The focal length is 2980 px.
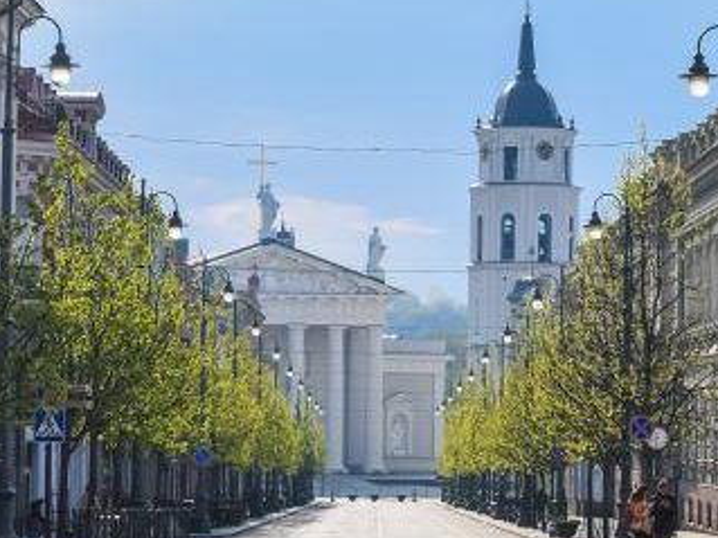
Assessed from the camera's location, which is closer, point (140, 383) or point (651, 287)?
point (140, 383)

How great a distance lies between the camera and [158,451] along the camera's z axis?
7773 cm

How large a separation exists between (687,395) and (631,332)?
6.94ft

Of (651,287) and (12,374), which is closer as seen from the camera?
(12,374)

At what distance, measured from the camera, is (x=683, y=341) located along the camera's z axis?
72.4 m

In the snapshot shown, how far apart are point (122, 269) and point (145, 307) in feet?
11.6

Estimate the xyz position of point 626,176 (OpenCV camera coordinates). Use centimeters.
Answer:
(661, -228, 7340)

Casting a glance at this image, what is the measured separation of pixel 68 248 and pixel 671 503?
12.2 meters

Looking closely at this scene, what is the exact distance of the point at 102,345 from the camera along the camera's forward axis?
56.7 m

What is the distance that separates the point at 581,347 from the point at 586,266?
10.1 feet

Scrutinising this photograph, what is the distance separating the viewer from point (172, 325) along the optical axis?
209 ft

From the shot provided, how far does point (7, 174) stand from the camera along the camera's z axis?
52889mm

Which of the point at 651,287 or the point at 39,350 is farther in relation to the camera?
the point at 651,287

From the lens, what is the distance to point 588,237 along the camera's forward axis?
7537cm

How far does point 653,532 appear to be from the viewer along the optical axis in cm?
5381

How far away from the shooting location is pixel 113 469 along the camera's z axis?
71.5m

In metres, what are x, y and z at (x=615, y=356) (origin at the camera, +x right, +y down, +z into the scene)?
(6.16, 2.11, 71.55)

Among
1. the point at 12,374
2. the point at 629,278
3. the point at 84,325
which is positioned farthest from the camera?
the point at 629,278

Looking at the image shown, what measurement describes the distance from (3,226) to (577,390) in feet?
86.1

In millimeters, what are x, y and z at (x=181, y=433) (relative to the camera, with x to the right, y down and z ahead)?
(-4358, 4026, 73030)

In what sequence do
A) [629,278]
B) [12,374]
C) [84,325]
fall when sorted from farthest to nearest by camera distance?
[629,278] → [84,325] → [12,374]

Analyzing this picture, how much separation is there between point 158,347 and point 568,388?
1619 cm

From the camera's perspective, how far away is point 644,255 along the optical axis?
70.8 m
